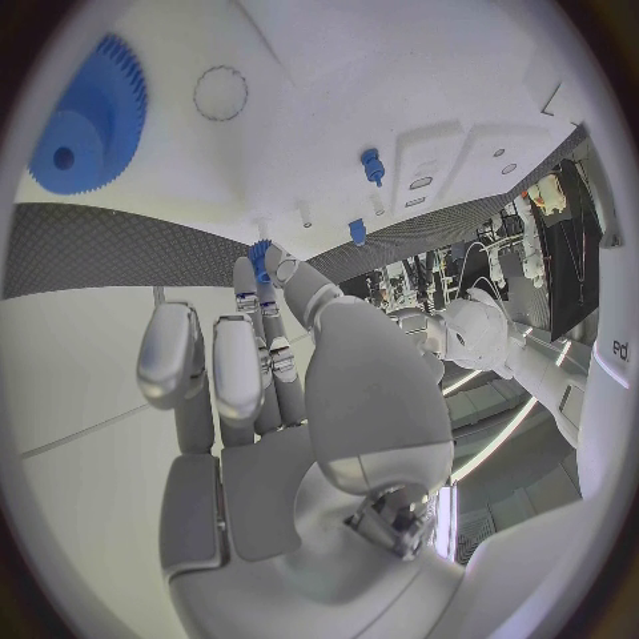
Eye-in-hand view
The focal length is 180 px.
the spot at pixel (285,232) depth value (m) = 0.195
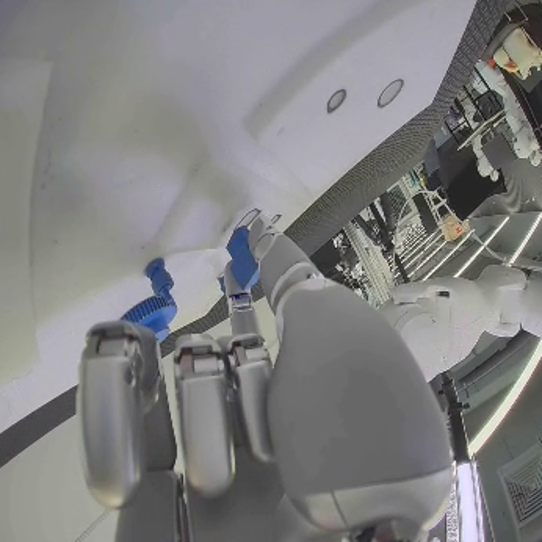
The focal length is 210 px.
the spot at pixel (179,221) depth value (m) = 0.110
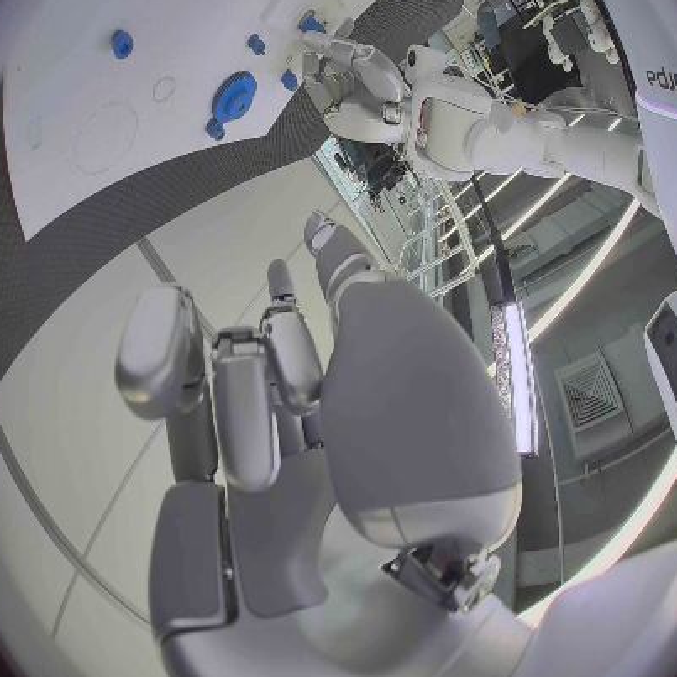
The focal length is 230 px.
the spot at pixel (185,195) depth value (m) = 0.307
